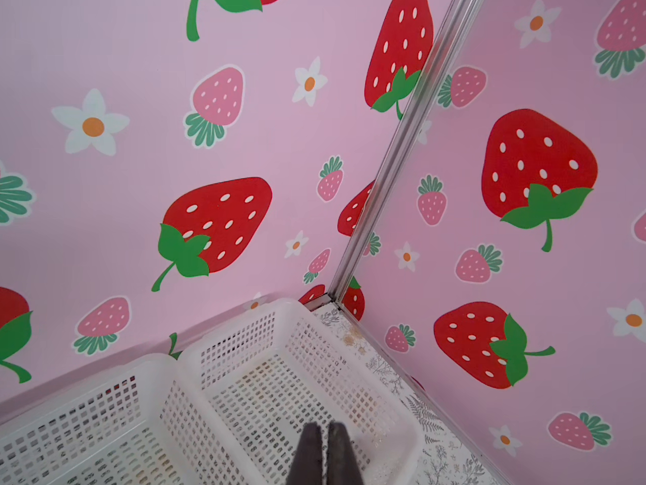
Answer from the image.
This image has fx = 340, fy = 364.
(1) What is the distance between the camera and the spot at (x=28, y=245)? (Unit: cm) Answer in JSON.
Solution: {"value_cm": 35.9}
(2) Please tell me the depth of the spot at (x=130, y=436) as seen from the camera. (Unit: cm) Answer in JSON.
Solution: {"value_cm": 50.0}
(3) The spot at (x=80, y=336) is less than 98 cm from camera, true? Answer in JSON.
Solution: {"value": true}
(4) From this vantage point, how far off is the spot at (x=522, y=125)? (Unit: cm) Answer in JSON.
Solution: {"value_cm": 56.2}
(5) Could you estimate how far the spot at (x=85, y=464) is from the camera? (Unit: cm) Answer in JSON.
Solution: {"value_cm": 45.8}
